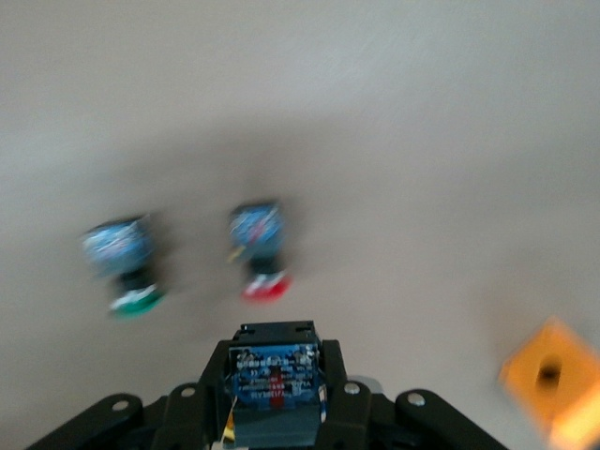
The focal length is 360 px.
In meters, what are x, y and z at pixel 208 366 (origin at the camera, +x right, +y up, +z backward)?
(-0.035, -0.053, -0.137)

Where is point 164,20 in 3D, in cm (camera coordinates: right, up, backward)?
(-10.0, 15.1, -26.2)

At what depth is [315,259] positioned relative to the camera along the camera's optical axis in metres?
0.33

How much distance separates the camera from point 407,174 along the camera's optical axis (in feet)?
0.99

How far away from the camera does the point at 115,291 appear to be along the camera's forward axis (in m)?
0.33

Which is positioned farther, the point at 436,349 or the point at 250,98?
the point at 436,349

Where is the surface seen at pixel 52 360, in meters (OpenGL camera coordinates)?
(-0.248, -0.133, -0.356)

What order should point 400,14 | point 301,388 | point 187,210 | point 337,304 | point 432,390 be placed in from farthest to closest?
point 432,390, point 337,304, point 187,210, point 400,14, point 301,388

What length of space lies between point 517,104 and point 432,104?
68mm

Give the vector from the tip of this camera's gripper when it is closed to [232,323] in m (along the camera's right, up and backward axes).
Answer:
(-0.055, -0.033, -0.181)

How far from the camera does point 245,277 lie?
1.081 ft

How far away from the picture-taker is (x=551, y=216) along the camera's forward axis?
31.4cm

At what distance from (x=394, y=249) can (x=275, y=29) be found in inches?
7.97

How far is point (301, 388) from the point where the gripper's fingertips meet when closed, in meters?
0.03

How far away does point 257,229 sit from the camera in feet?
0.94

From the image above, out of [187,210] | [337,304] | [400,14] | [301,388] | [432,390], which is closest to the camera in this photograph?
[301,388]

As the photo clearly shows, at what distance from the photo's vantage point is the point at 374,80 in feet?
0.91

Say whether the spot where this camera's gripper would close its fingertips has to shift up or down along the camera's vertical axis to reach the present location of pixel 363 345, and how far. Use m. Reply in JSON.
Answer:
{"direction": "down", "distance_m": 0.057}

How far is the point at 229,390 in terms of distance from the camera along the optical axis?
0.14 meters

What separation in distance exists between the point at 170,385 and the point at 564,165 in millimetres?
419

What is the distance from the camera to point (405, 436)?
0.335 ft

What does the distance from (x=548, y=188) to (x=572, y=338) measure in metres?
0.16

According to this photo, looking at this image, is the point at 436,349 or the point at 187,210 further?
the point at 436,349

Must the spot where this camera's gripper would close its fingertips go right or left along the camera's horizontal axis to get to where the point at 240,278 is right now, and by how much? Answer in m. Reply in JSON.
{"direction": "left", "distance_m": 0.045}

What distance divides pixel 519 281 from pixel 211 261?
11.18 inches

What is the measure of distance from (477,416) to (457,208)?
23.9 cm

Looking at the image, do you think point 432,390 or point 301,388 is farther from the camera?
point 432,390
